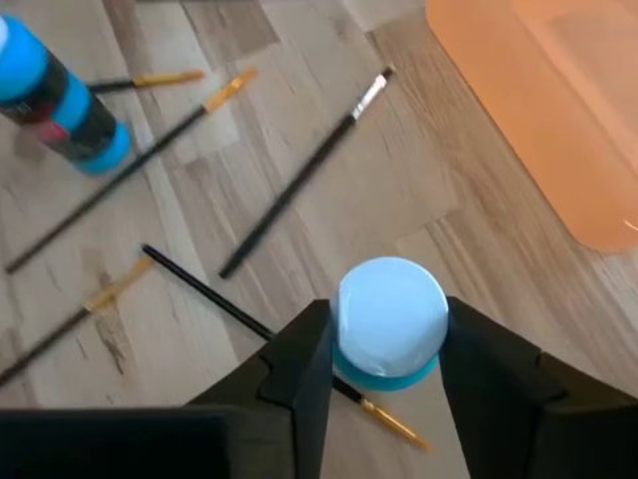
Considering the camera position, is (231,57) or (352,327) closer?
(352,327)

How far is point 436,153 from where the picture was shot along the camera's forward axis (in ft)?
0.706

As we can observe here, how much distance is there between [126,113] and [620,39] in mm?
275

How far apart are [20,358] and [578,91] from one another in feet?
1.001

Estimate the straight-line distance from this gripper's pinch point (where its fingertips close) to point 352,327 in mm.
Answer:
19

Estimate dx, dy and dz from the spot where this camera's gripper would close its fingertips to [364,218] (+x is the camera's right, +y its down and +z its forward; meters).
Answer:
(0.004, -0.029, 0.101)

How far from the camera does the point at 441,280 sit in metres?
0.194

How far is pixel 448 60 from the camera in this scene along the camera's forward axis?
0.233 m

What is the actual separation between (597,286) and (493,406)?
14.9 centimetres

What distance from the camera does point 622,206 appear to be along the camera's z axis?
192mm

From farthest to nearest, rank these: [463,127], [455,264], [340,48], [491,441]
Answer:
[340,48] → [463,127] → [455,264] → [491,441]

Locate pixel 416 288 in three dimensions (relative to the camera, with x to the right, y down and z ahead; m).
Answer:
(0.022, 0.011, 0.094)

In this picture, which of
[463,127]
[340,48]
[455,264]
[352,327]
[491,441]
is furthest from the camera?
[340,48]

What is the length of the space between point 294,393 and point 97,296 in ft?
0.604

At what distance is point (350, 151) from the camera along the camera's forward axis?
22.2 cm

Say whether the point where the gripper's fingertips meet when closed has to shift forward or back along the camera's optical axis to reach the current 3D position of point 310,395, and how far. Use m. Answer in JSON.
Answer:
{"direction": "back", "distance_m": 0.037}

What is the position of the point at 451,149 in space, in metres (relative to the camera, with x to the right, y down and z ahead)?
(0.067, -0.045, 0.215)

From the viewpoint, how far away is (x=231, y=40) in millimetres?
256

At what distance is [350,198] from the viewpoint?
0.214m

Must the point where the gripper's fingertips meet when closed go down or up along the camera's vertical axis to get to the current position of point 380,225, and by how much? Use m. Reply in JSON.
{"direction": "up", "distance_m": 0.025}

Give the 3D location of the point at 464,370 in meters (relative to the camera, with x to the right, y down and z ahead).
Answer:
(0.028, 0.025, 0.082)

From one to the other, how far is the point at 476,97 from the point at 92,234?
210 millimetres

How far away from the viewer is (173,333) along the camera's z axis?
0.203 meters

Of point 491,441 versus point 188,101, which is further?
point 188,101

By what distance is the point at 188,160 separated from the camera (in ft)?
0.765

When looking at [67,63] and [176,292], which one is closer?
[176,292]

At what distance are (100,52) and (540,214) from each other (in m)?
0.264
